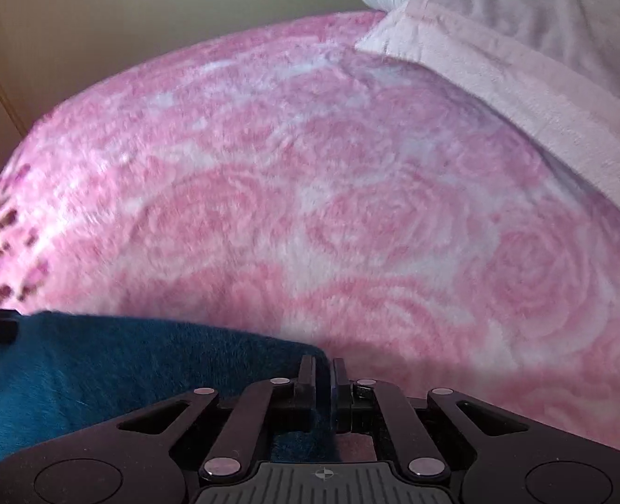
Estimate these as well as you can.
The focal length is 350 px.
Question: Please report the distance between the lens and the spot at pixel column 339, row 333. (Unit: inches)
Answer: Around 8 in.

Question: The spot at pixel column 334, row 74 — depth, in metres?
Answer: Around 0.44 m.

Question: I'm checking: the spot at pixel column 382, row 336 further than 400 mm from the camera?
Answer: No.

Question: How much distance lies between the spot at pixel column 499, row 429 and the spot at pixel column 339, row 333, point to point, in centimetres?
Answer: Around 14 cm.

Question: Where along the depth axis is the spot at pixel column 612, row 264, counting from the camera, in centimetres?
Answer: Around 20 cm.

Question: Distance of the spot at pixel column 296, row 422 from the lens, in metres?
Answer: Around 0.09 m.

